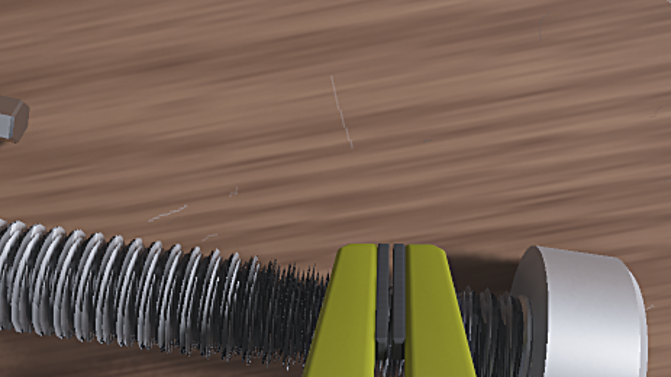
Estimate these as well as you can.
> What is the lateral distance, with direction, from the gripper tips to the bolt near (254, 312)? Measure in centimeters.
left 2.4 cm
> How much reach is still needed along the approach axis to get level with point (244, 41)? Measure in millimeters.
34 mm
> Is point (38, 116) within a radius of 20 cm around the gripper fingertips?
yes
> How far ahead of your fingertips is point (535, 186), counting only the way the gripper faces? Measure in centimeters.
2.5 cm
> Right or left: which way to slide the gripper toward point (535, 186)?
right
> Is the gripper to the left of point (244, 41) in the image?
no
